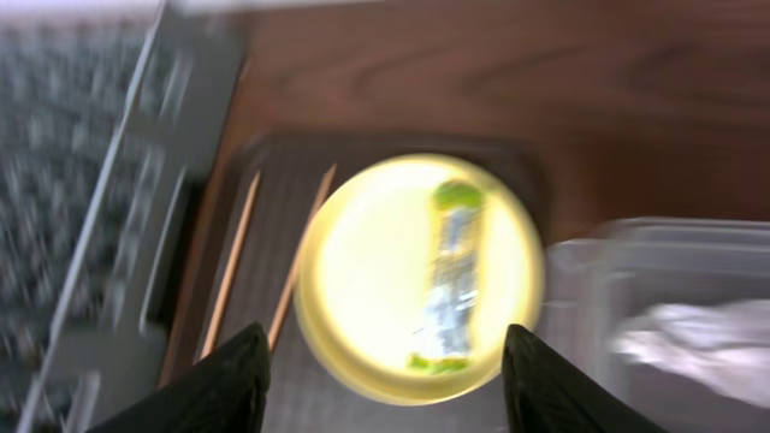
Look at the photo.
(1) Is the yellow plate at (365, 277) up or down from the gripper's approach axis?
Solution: down
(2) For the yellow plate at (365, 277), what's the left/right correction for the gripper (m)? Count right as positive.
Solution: -0.015
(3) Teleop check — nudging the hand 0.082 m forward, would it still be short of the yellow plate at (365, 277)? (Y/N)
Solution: Y.
